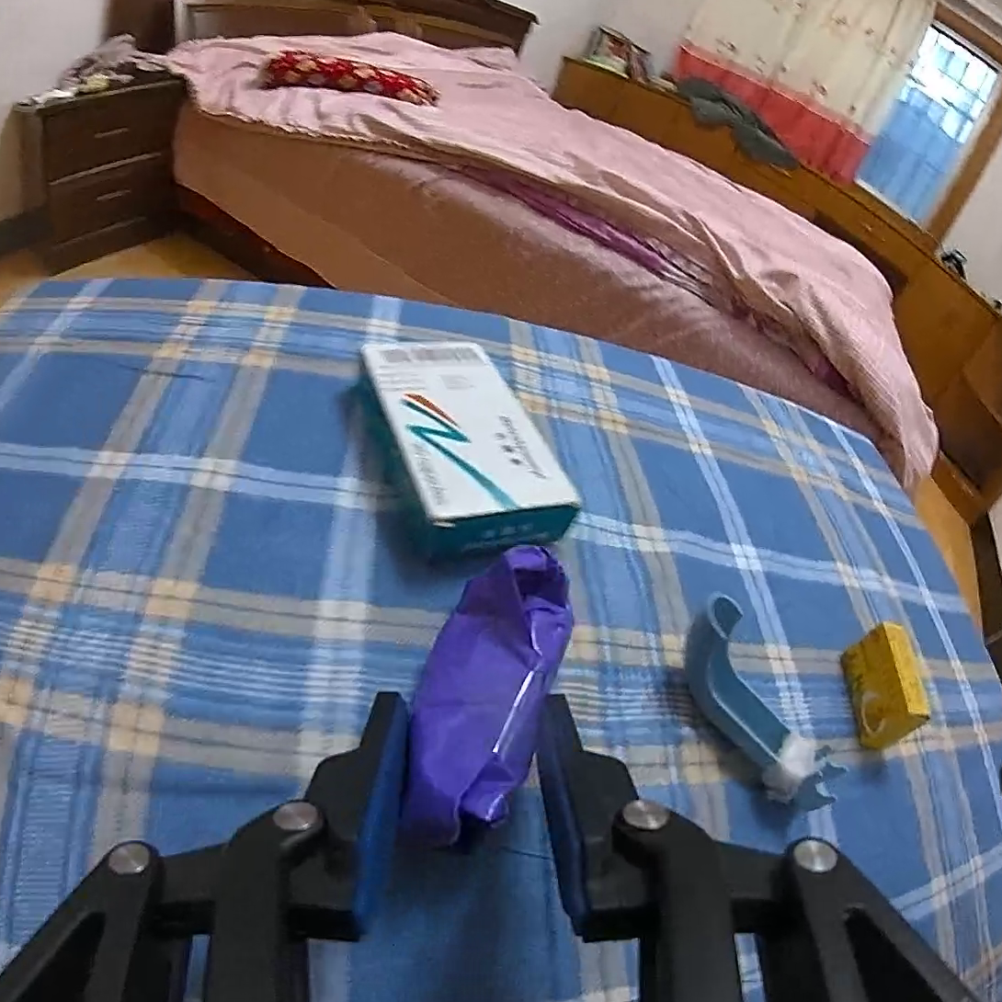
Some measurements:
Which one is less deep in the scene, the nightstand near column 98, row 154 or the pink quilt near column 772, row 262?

pink quilt

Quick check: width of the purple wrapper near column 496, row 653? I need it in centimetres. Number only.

2.7

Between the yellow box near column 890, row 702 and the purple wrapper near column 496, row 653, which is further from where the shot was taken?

yellow box

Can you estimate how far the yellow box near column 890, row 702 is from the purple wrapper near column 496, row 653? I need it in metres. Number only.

0.152

